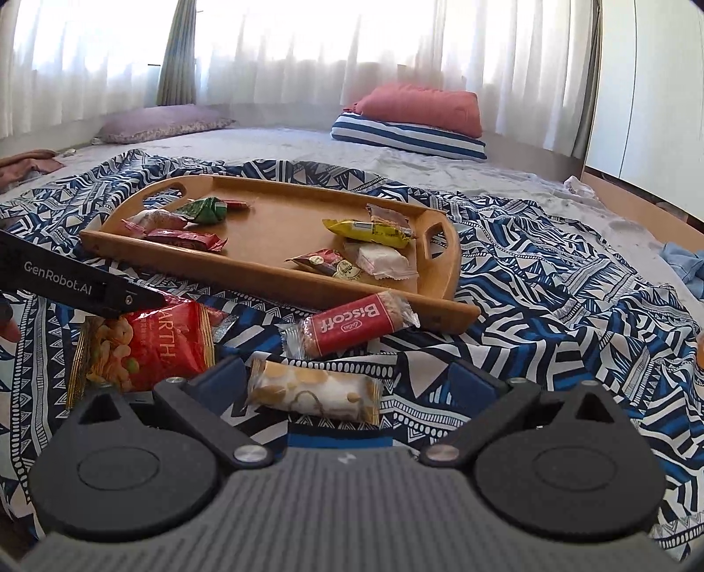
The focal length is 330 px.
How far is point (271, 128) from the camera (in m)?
1.512
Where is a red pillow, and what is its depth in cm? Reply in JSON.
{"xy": [418, 110], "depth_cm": 117.3}
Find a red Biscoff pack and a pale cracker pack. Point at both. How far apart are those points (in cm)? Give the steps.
Red Biscoff pack: pixel (352, 326), depth ~ 19.4 cm
Pale cracker pack: pixel (315, 394), depth ~ 14.8 cm
Gap across the image ~ 3.2 cm
Depth gap = 19.4 - 14.8 = 4.6 cm
Distance = sqrt(gap across the image**2 + depth gap**2) = sqrt(3.2**2 + 4.6**2) = 5.6 cm
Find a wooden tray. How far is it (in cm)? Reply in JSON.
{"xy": [282, 286], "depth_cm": 23.0}
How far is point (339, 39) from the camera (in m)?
1.323
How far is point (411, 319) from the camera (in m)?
0.194
